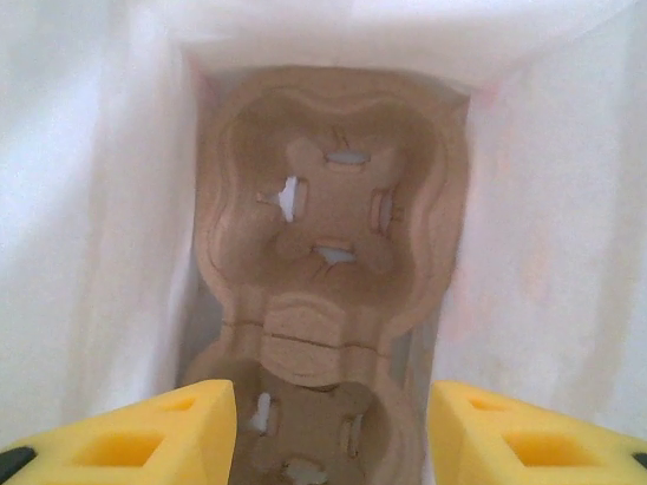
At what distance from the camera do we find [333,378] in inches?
7.40

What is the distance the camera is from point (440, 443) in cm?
8.6

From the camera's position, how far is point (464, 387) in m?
0.09

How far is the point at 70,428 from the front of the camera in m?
0.07

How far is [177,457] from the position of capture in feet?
0.21

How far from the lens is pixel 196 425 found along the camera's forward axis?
0.07m

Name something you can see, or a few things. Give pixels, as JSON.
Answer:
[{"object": "white inner walls", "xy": [59, 182]}, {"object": "brown pulp cup carrier", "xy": [331, 217]}]

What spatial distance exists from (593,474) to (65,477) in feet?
0.22

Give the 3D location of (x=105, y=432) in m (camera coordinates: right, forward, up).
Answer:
(-0.033, 0.071, -0.029)

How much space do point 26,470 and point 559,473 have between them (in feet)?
0.22

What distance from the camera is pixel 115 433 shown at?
7.1 cm

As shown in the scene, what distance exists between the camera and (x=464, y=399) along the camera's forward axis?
0.08 meters

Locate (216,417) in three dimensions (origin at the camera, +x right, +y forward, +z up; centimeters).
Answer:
(-1.8, 8.1, -3.0)
